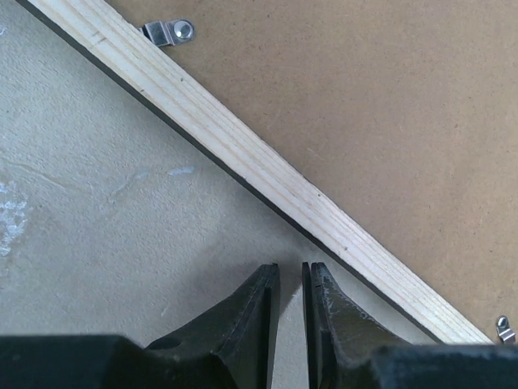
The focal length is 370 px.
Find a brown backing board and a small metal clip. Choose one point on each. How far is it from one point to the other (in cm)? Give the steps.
Brown backing board: at (465, 113), depth ≈ 16.8 cm
Small metal clip: at (169, 33), depth ≈ 12.4 cm
Gap across the image ≈ 11.9 cm
Depth gap = 16.8 − 12.4 = 4.4 cm
Straight-line distance = √(gap across the image² + depth gap²) = √(11.9² + 4.4²) = 12.7 cm
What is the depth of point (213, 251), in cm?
14.1
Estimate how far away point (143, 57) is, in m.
0.12
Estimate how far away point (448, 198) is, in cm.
16.8
